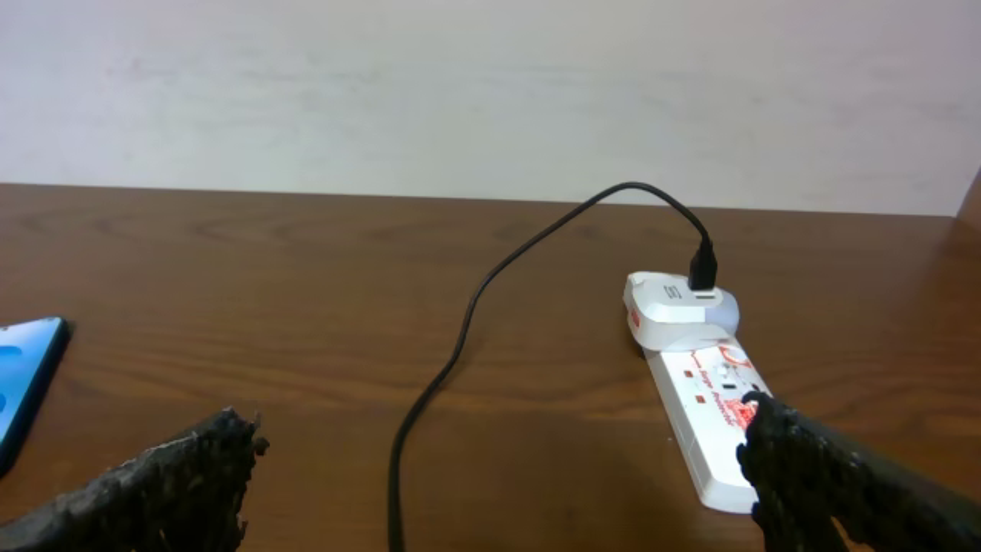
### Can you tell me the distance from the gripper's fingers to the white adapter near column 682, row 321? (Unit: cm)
27.0 centimetres

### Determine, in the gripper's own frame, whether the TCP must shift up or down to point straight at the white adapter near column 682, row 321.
Down

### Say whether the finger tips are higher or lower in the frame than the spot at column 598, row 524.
Higher

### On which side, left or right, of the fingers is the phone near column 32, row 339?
Left

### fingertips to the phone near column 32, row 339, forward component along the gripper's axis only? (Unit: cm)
22.9 centimetres

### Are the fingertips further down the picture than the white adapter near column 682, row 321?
Yes

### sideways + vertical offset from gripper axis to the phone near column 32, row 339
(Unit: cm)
Left: 32.8 centimetres and down: 12.0 centimetres

